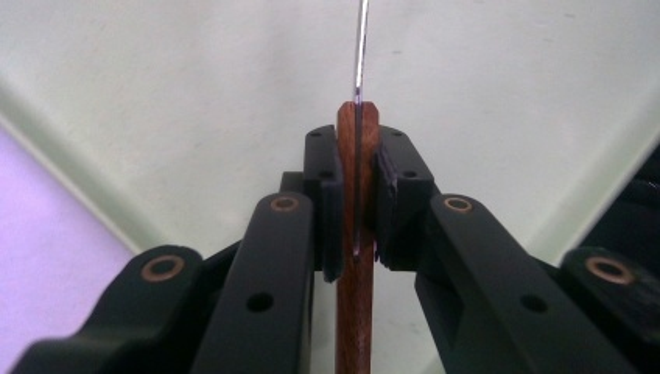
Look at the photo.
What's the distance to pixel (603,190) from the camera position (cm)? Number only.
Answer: 16
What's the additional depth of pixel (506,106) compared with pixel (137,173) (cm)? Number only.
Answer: 4
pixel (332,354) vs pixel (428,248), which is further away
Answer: pixel (332,354)
